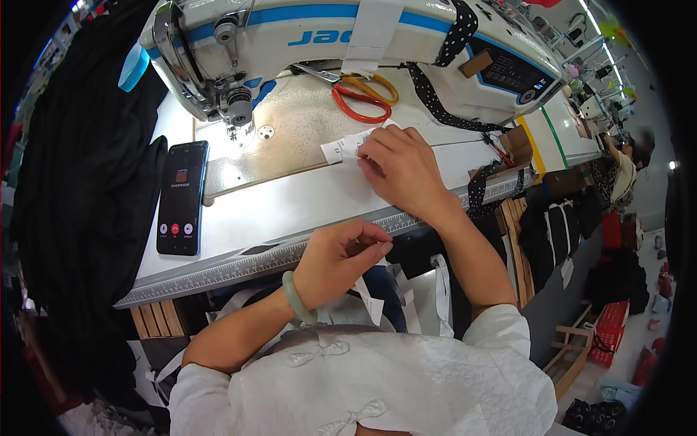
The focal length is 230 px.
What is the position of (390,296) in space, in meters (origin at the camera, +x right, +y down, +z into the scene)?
(0.116, 0.168, 0.493)

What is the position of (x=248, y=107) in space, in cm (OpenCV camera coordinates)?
(-7.9, -10.1, 16.3)

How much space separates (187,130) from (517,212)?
1079mm

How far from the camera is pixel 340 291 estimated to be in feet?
0.75

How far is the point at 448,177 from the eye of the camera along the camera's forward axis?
1.071ft

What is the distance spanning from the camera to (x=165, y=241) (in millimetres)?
237

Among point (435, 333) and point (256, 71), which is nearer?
point (256, 71)

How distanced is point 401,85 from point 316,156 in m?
0.22

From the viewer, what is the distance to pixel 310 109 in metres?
0.30

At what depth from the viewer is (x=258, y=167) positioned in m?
0.28

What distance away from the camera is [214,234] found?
26.0cm

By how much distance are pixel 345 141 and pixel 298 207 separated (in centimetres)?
11.5

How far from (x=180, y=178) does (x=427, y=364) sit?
398mm

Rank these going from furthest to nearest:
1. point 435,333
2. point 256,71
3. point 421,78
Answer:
point 435,333 → point 421,78 → point 256,71

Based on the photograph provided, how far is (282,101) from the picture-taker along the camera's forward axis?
0.983 ft

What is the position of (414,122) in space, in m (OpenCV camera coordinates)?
(0.123, -0.167, 0.328)

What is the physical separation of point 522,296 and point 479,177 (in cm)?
72.5

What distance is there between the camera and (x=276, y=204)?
28.2 centimetres

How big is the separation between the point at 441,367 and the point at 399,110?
14.82 inches

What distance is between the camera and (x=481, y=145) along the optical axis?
34.7cm

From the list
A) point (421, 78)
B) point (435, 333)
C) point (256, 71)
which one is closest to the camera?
point (256, 71)

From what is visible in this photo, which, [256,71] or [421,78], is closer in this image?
[256,71]
